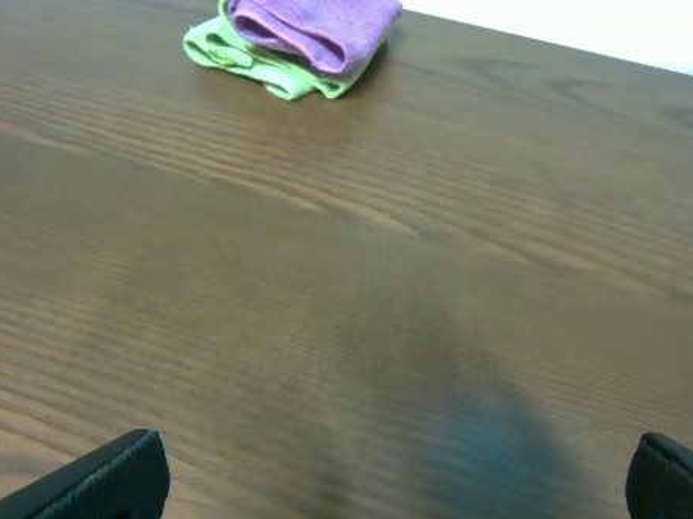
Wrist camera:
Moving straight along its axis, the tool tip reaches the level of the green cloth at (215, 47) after 36.4 cm.
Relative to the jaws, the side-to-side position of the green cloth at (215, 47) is 14.0 cm left.
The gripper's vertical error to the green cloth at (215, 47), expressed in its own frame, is 6.3 cm up.
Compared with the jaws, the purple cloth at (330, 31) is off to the left.
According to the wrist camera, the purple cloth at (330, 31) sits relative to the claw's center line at 7.4 cm up.
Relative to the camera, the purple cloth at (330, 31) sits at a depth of 37.1 cm.
